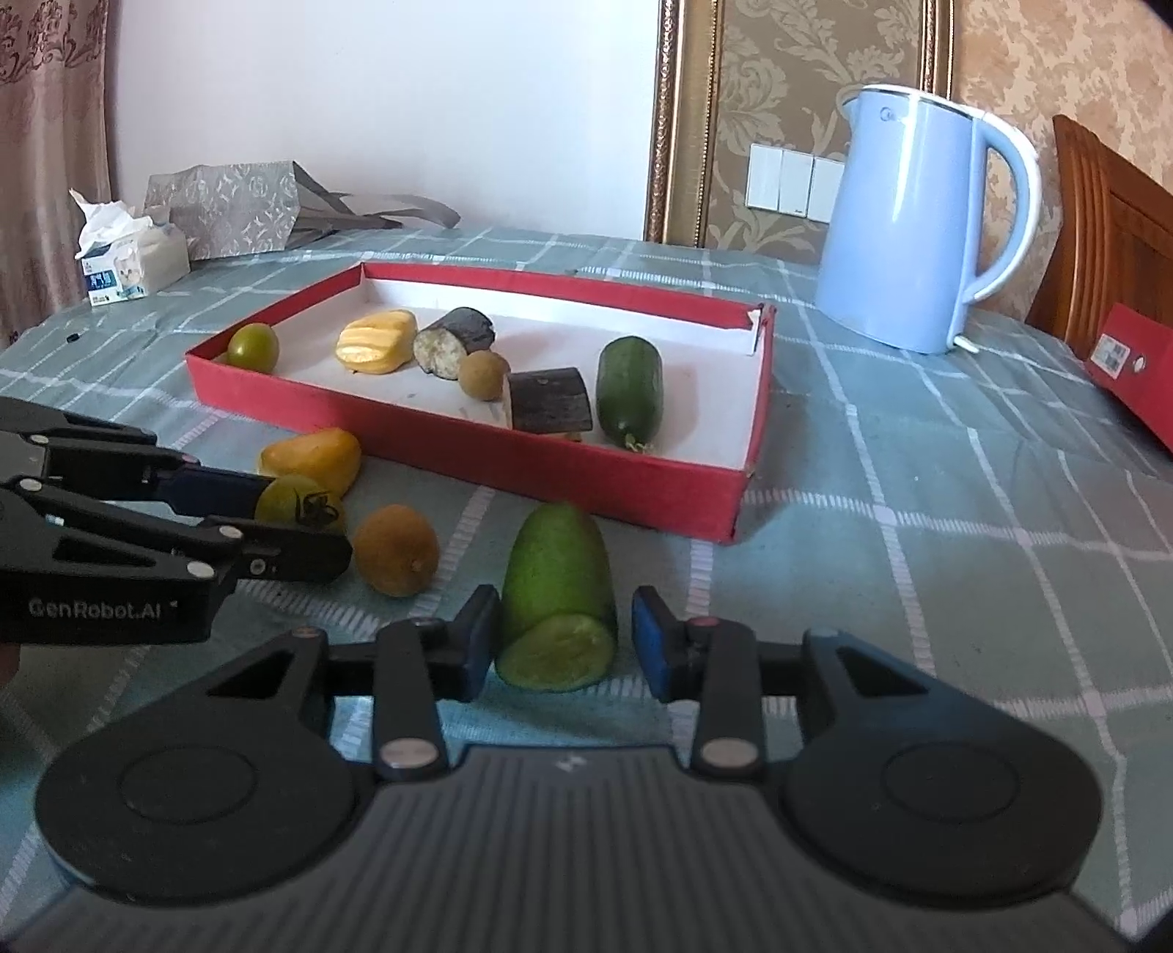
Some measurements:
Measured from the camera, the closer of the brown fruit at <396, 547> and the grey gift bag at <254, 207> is the brown fruit.
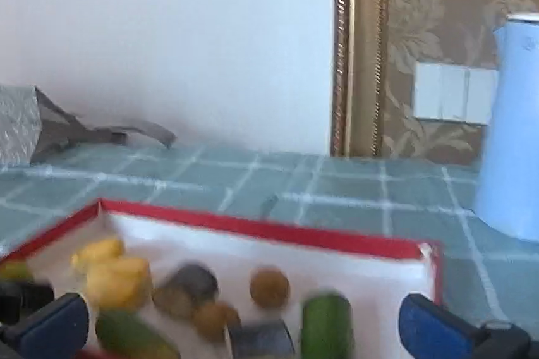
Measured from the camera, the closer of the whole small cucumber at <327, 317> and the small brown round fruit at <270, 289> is the whole small cucumber.
